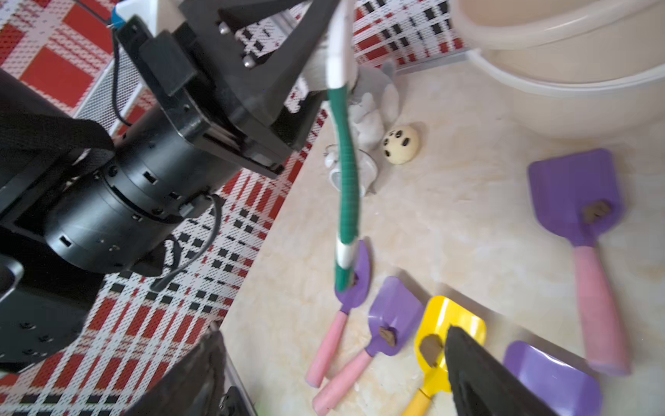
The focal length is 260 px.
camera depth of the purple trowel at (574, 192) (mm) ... 281
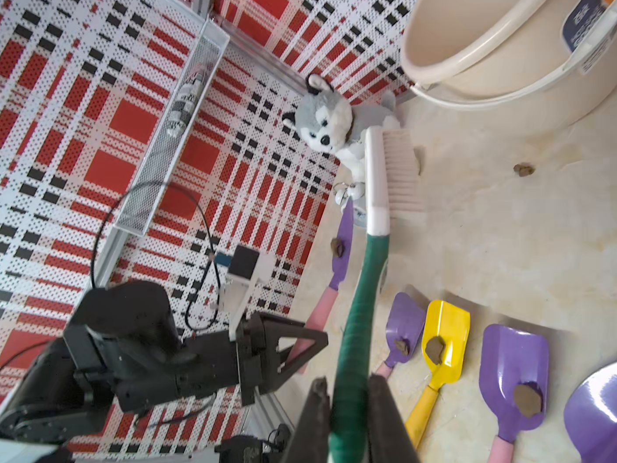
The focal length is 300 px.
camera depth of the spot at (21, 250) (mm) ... 633
